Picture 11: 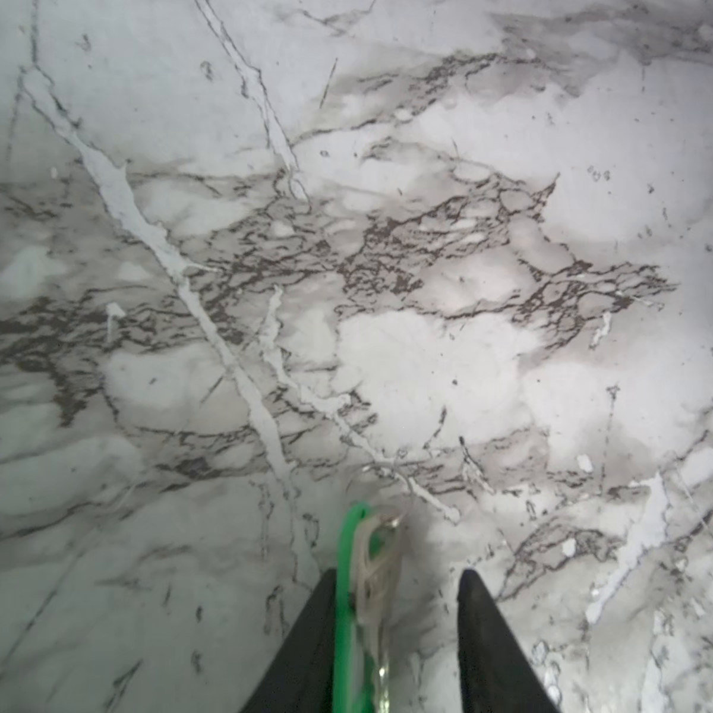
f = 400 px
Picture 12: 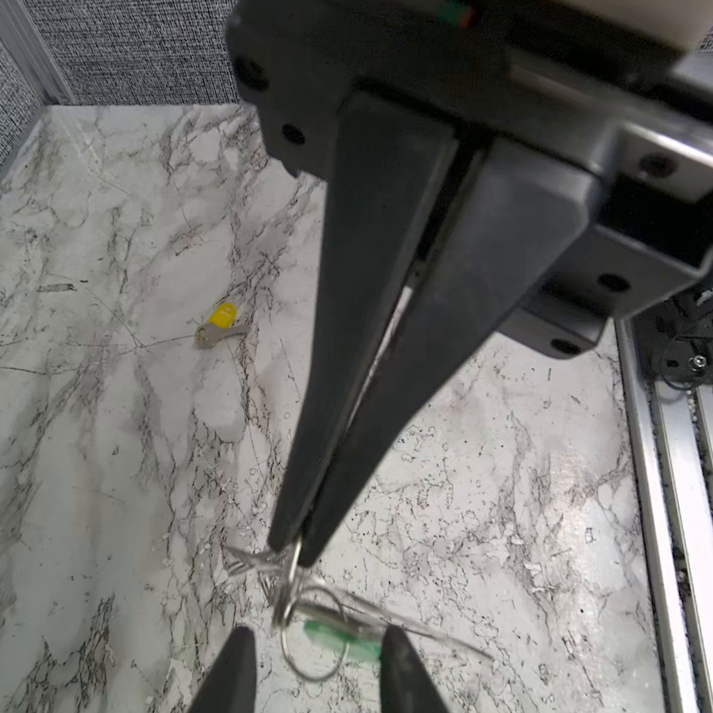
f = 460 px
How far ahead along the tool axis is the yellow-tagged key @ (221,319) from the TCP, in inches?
15 inches
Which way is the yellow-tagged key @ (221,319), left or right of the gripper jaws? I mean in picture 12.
left
